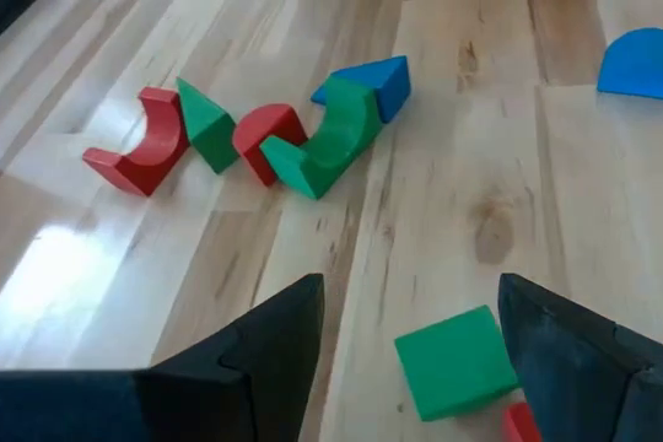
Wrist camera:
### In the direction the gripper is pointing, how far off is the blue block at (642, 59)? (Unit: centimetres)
12.2 centimetres

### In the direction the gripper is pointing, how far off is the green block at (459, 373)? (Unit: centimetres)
1.4 centimetres

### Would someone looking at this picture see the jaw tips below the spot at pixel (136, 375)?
no

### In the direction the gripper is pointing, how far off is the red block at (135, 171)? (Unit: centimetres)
12.5 centimetres

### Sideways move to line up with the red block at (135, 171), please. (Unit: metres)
left 0.150 metres

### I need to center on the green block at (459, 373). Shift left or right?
right

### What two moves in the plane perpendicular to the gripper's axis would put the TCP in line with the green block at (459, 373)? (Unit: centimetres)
right 1.7 centimetres, down 3.9 centimetres

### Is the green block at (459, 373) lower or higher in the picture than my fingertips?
lower

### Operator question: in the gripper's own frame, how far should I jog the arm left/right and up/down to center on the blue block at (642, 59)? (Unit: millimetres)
right 124 millimetres, up 66 millimetres

